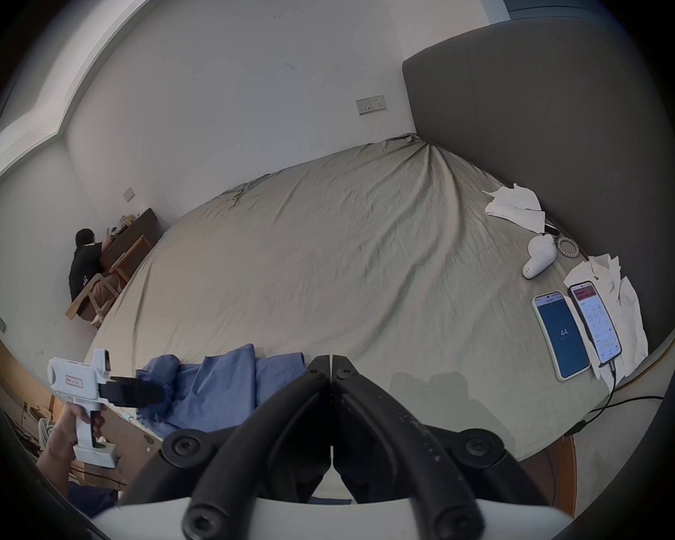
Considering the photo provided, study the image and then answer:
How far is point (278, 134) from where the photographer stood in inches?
44.86

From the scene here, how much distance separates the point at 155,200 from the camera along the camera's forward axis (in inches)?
53.29

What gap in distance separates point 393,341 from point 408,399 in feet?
0.298

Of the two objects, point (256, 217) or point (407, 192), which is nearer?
point (407, 192)

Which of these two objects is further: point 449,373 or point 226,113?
point 226,113

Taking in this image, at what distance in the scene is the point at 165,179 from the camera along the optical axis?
4.072 feet

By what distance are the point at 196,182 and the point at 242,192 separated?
1.770ft

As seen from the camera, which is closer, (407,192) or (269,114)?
(407,192)

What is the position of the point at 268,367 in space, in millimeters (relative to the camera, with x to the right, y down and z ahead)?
(-112, 161, 311)

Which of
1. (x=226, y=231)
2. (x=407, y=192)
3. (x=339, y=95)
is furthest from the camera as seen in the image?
(x=339, y=95)

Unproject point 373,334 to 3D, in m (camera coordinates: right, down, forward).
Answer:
(0.056, 0.101, 0.320)

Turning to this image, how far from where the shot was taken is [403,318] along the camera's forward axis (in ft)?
1.058

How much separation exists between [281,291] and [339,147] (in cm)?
114.3

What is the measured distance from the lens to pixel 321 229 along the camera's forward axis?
58.3cm

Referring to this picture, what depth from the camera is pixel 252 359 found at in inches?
12.81

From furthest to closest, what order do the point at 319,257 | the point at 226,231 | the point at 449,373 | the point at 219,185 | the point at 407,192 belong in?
the point at 219,185 > the point at 226,231 > the point at 407,192 > the point at 319,257 > the point at 449,373

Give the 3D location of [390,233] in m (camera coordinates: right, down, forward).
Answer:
(0.123, -0.084, 0.480)

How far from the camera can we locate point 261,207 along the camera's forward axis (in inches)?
33.97

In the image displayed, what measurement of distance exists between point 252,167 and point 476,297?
148.3 centimetres

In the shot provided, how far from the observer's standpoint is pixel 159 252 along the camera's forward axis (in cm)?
100.5

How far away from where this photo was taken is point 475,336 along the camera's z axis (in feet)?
0.852

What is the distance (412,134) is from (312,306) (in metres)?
1.283

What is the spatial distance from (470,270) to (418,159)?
0.654 metres
